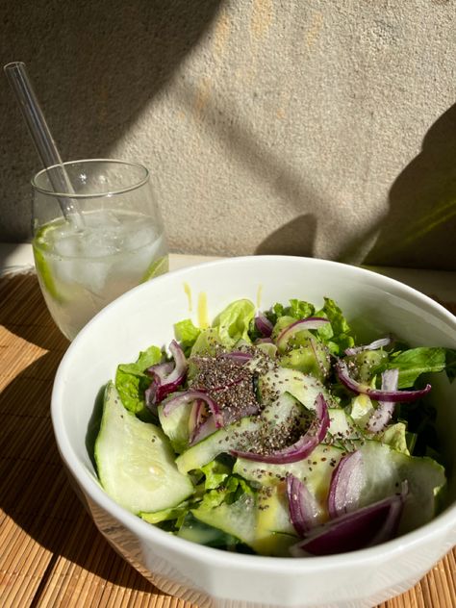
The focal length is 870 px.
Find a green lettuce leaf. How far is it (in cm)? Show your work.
Position in the image: (136, 379)
Edge pixels: (125, 407), (150, 346)
Size in pixels = √((150 - 125)² + (407 - 346)²) = 66 px
Actual size ≈ 3.4 cm
Distance from the camera = focal length · actual size / size in pixels = 870 · 3.4 / 66 = 44.8 cm
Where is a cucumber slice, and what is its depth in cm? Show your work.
Position in the image: (240, 433)
Edge pixels: (177, 467), (299, 402)
Size in pixels = √((299 - 177)² + (467 - 402)²) = 138 px
Actual size ≈ 6.5 cm
Distance from the camera = focal length · actual size / size in pixels = 870 · 6.5 / 138 = 41.0 cm
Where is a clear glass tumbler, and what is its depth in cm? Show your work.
Position in the image: (93, 236)
Edge pixels: (70, 338), (113, 161)
Size in pixels = √((113 - 70)² + (338 - 161)²) = 182 px
Actual size ≈ 10.9 cm
Distance from the camera = focal length · actual size / size in pixels = 870 · 10.9 / 182 = 52.1 cm
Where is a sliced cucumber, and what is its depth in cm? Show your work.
Position in the image: (137, 461)
Edge pixels: (106, 388), (165, 508)
Size in pixels = √((165 - 106)² + (508 - 388)²) = 134 px
Actual size ≈ 6.3 cm
Distance from the camera = focal length · actual size / size in pixels = 870 · 6.3 / 134 = 40.9 cm
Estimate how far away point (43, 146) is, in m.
0.518
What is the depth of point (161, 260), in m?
0.539
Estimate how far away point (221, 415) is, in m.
0.421
